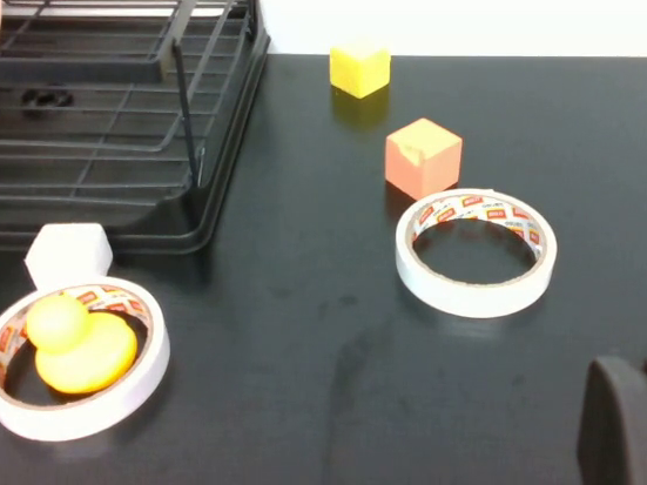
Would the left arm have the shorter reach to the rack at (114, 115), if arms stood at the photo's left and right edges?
Yes.
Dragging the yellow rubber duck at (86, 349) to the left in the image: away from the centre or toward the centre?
Away from the centre.
